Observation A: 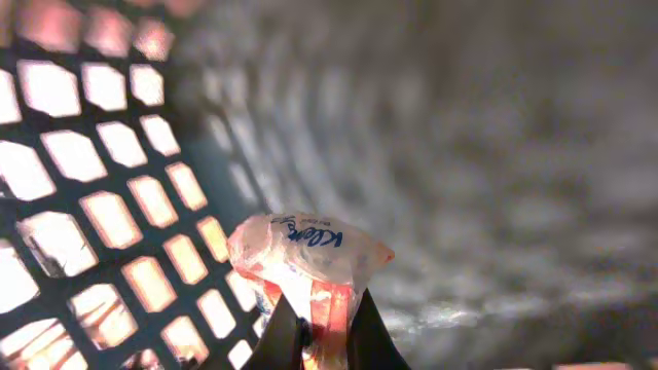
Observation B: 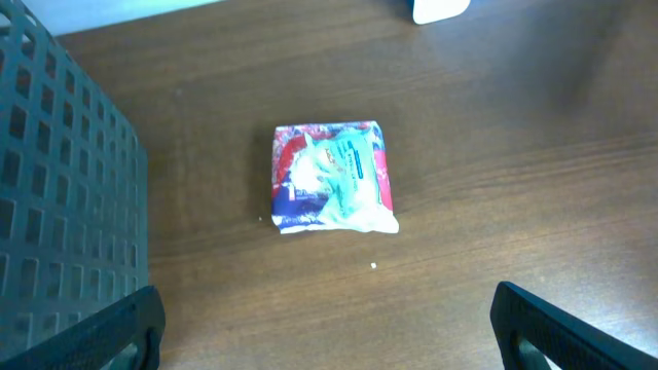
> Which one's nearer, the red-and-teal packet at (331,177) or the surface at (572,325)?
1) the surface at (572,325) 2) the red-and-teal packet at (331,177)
1
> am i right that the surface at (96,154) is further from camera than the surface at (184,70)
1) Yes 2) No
2
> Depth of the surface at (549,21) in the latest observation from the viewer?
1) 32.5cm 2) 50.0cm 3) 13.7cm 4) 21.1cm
2
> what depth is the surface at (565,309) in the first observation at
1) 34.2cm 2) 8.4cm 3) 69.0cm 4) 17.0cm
4
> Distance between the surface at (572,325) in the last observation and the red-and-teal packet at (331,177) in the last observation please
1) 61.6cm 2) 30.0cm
2
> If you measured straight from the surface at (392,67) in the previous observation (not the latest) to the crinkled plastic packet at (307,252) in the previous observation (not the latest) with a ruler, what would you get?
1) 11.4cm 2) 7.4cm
1
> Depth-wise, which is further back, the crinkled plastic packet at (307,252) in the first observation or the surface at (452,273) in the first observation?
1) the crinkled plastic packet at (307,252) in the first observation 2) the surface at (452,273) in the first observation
2
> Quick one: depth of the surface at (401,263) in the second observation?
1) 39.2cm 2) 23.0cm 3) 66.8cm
1
